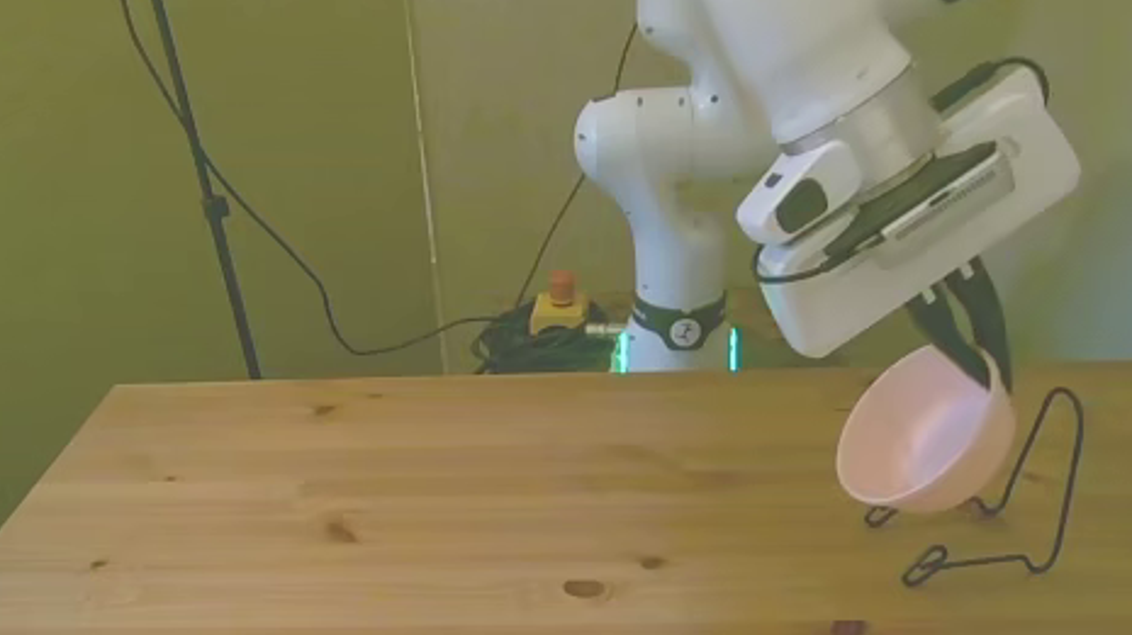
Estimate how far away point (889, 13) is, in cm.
58.5
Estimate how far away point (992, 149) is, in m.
0.575
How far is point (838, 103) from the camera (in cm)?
53.7
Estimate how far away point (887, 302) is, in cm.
59.9
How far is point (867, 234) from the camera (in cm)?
58.7
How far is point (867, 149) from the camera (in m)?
0.545
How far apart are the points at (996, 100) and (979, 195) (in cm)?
5.4
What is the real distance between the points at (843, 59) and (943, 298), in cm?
16.7
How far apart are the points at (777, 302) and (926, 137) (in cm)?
12.3
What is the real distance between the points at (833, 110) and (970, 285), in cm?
15.2
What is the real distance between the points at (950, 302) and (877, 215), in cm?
7.9
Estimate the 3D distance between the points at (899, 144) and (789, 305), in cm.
10.8
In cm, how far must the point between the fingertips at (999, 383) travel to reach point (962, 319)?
5.9
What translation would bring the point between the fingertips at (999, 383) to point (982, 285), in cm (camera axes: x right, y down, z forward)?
-2.7, -5.9, -3.4
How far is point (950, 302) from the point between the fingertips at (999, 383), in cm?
7.4
